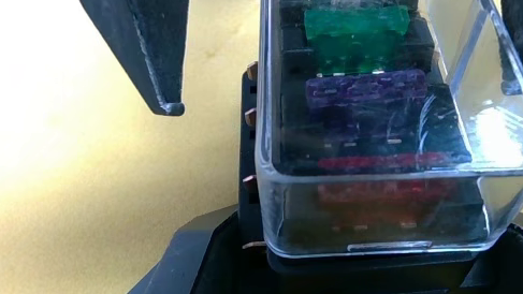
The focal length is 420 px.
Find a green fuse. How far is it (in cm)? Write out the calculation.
Location: (352, 40)
Opposite edges: (308, 42), (402, 38)
Apparent size = sqrt((402 - 308)^2 + (42 - 38)^2) = 94 px
Real size: about 2.0 cm
Distance from the camera = focal length * real size / apparent size = 420 * 2.0 / 94 = 8.9 cm
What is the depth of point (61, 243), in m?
0.100
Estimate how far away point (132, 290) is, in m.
0.064
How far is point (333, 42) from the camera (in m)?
0.087
